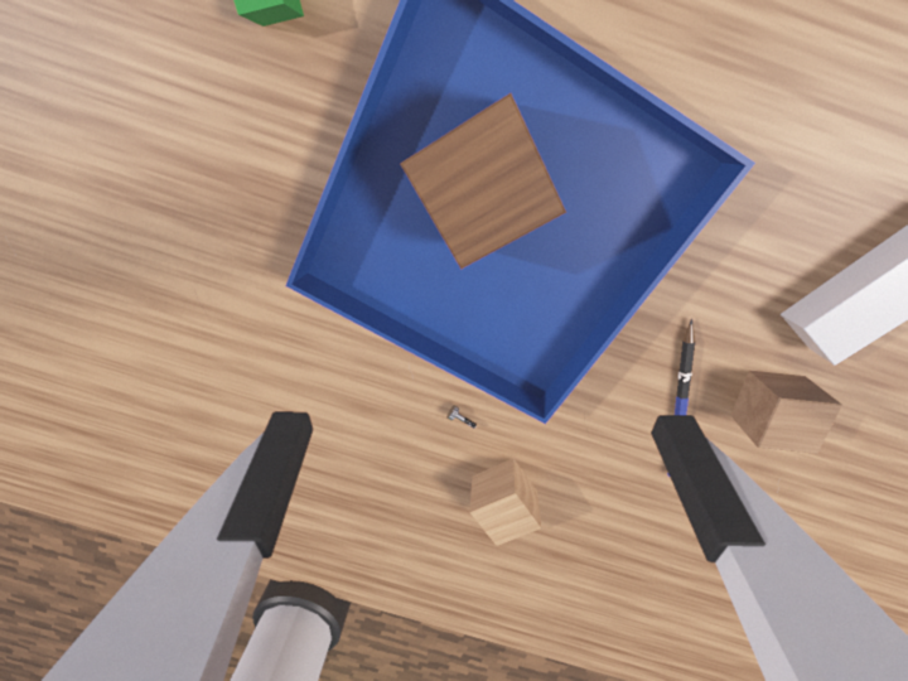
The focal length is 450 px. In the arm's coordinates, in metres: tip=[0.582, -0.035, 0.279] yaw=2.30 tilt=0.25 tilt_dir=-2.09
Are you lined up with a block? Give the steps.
Block: pixel (484, 183)
Going straight down, the gripper lands at: (490, 257)
Offset right in the image ≈ -0.004 m
Offset up in the image ≈ 0.050 m
Image right, in the arm's axes = (cos(yaw), sin(yaw)) = (cos(2.30), sin(2.30)) = (-0.666, 0.746)
Image up, in the arm's axes = (-sin(yaw), cos(yaw)) = (-0.746, -0.666)
Move = offset right × image right + offset up × image up = -0.004 × (-0.666, 0.746) + 0.050 × (-0.746, -0.666) = (-0.035, -0.036) m
New position = tip + move = (0.582, -0.035) + (-0.035, -0.036) = (0.547, -0.071) m
Distance to move = √((-0.035)² + (-0.036)²) = 0.050 m
Lined up (within 0.02 m)? 0.050 ≥ 0.02, so no
